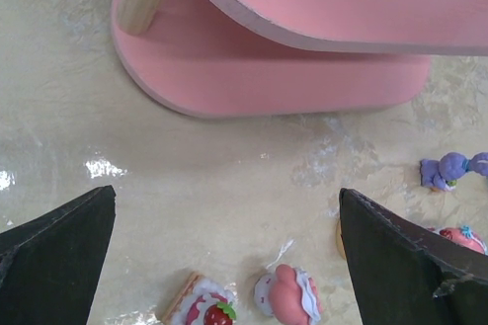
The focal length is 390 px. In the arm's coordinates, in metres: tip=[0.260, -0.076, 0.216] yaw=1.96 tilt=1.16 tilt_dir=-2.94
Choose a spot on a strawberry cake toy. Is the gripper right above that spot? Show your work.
Strawberry cake toy: at (199, 316)
Going straight down, the gripper lands at: (136, 220)
Gap right in the picture ≈ 0.042 m
Gap up in the picture ≈ -0.071 m
Picture right, in the arm's axes = (cos(yaw), sin(yaw)) = (cos(1.96), sin(1.96)) = (-0.379, 0.925)
Picture up, in the arm's axes = (-sin(yaw), cos(yaw)) = (-0.925, -0.379)
Move = gap right × picture right + gap up × picture up = 0.042 × (-0.379, 0.925) + (-0.071) × (-0.925, -0.379) = (0.050, 0.066) m
Goal = tip + move = (0.260, -0.076) + (0.050, 0.066) = (0.310, -0.010) m
Length of the move = √(0.050² + 0.066²) = 0.083 m
Lined up (within 0.02 m)? 0.083 ≥ 0.02, so no
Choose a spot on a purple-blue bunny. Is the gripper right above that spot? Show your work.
Purple-blue bunny: at (441, 175)
Going straight down, the gripper lands at: (136, 220)
Gap right in the picture ≈ 0.349 m
Gap up in the picture ≈ 0.059 m
Picture right, in the arm's axes = (cos(yaw), sin(yaw)) = (cos(1.96), sin(1.96)) = (-0.379, 0.925)
Picture up, in the arm's axes = (-sin(yaw), cos(yaw)) = (-0.925, -0.379)
Move = gap right × picture right + gap up × picture up = 0.349 × (-0.379, 0.925) + 0.059 × (-0.925, -0.379) = (-0.187, 0.300) m
Goal = tip + move = (0.260, -0.076) + (-0.187, 0.300) = (0.073, 0.224) m
Length of the move = √((-0.187)² + 0.300²) = 0.354 m
Lined up (within 0.02 m)? 0.354 ≥ 0.02, so no
